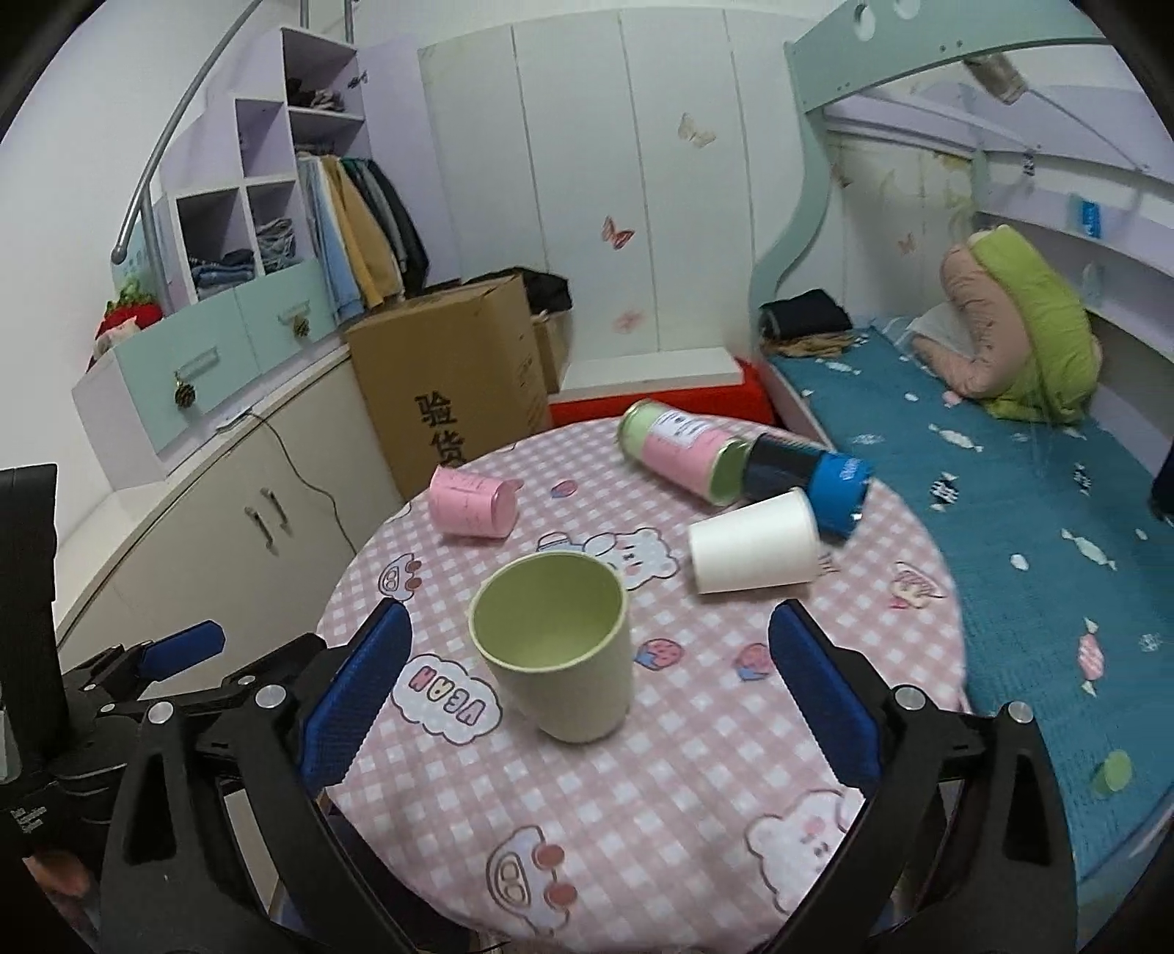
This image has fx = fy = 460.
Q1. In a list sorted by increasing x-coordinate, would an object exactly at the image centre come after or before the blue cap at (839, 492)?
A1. Before

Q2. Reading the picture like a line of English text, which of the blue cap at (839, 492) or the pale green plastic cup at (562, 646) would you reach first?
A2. The pale green plastic cup

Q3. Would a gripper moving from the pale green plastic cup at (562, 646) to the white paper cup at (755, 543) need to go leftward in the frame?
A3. No

